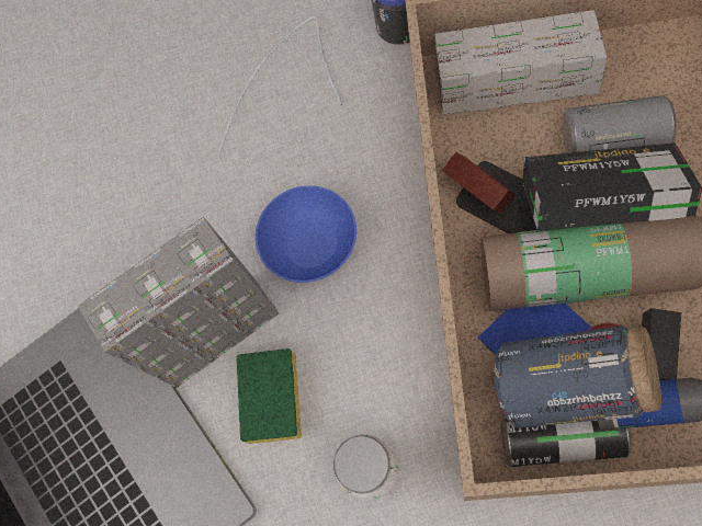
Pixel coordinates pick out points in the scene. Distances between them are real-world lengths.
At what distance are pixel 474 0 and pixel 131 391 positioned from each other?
65.0 cm

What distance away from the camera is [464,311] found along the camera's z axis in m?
0.987

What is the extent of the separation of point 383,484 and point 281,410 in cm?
15.8

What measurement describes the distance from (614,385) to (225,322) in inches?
17.05

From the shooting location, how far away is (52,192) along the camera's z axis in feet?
3.679

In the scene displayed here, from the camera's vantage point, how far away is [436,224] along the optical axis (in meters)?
0.903

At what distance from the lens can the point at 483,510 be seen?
3.003 ft

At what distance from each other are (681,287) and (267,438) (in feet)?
1.648

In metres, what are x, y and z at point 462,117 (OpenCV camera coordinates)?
(0.148, -0.193, 1.070)

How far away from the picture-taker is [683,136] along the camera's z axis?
3.351ft

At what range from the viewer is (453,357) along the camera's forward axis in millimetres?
853

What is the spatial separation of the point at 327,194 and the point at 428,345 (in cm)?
23.1

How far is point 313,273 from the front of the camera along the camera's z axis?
40.06 inches

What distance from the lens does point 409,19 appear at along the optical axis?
992 millimetres

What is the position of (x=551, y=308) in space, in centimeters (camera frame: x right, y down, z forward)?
(24.0, 5.5, 97.0)

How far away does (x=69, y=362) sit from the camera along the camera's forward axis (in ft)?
3.361

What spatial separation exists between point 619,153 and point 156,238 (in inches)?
23.52

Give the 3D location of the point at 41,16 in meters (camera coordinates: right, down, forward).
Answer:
(-0.476, -0.378, 1.222)
